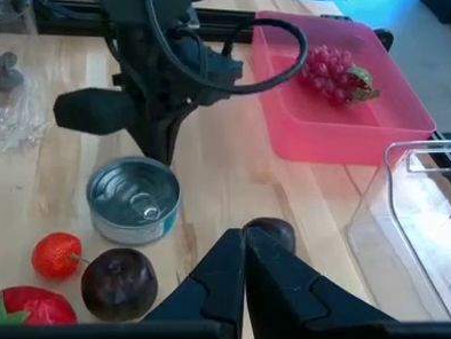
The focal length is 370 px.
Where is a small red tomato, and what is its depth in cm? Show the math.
Location: (58, 250)
Opposite edges: (32, 255), (80, 255)
Size in the image = 80 − 32 = 48 px
Real size ≈ 3.7 cm
Distance = focal length × real size / size in the image = 370 × 3.7 / 48 = 28.5 cm
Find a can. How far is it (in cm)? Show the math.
Location: (132, 191)
Opposite edges: (88, 200), (180, 200)
Size in the image = 180 − 88 = 92 px
Real size ≈ 8.1 cm
Distance = focal length × real size / size in the image = 370 × 8.1 / 92 = 32.6 cm
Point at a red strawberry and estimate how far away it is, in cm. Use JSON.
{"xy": [23, 304], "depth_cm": 23.8}
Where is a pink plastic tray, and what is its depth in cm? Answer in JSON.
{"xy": [321, 132], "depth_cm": 41.2}
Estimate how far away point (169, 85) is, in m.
0.323
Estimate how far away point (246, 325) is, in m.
0.313
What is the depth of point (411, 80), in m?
2.325
